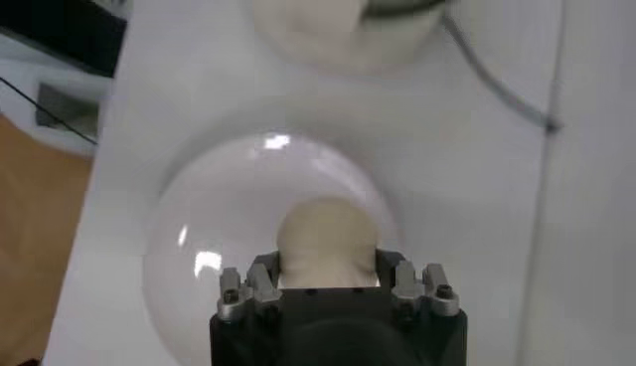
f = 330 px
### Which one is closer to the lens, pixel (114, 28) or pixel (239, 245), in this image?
Pixel (239, 245).

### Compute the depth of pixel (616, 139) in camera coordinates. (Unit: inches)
Approx. 18.8 inches.

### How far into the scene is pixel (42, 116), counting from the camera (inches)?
Approx. 36.0 inches.

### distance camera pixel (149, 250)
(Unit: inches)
Approx. 15.4 inches.

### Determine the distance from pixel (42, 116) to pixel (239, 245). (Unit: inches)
Approx. 35.0 inches.

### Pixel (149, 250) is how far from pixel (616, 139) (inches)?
Approx. 26.1 inches.

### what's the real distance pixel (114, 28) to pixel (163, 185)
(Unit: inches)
Approx. 28.3 inches.

